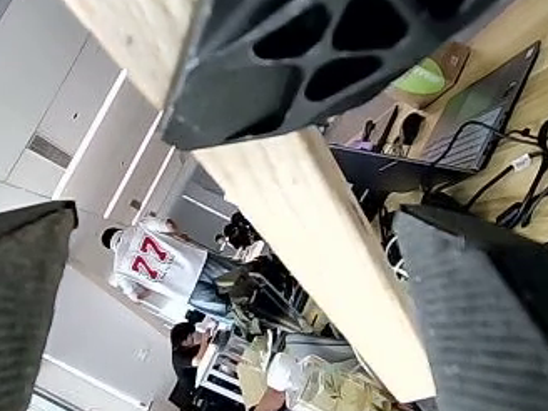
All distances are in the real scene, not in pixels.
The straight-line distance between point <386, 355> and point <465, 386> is 0.081 m.
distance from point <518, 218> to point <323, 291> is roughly 0.644 m
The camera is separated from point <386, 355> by 0.156 m.
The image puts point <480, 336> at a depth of 0.072 m.
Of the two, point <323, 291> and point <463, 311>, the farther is point <323, 291>.
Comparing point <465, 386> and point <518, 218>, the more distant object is point <518, 218>.
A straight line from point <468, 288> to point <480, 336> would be 0.007 m long.
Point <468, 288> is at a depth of 0.075 m.
